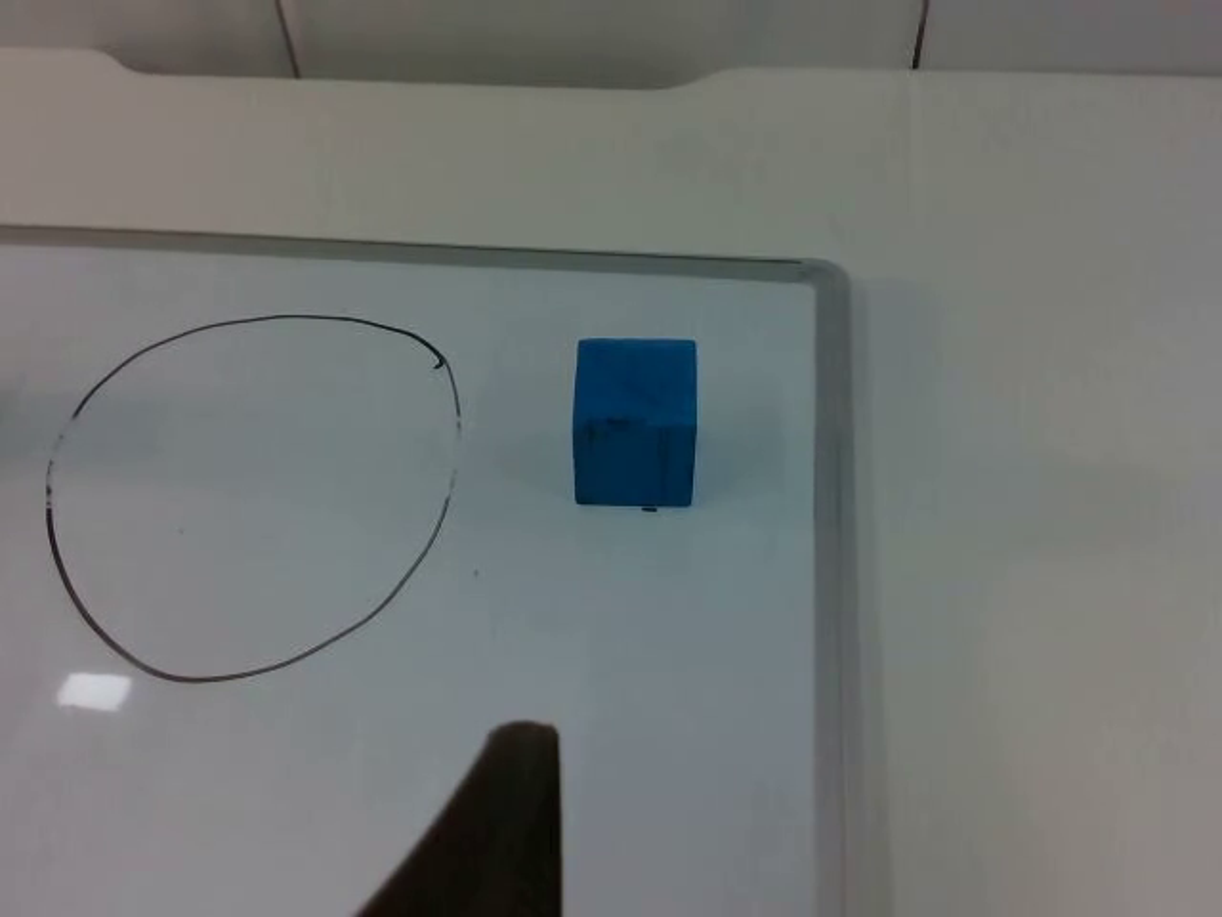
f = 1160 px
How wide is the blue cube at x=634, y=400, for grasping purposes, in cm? About 4.8 cm.
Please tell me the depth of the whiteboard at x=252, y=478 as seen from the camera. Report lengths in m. About 0.512 m.
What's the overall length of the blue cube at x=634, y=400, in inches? About 2.7 in.
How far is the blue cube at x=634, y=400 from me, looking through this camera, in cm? About 46.0 cm.
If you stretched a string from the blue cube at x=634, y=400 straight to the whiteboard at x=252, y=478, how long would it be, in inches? About 7.0 in.
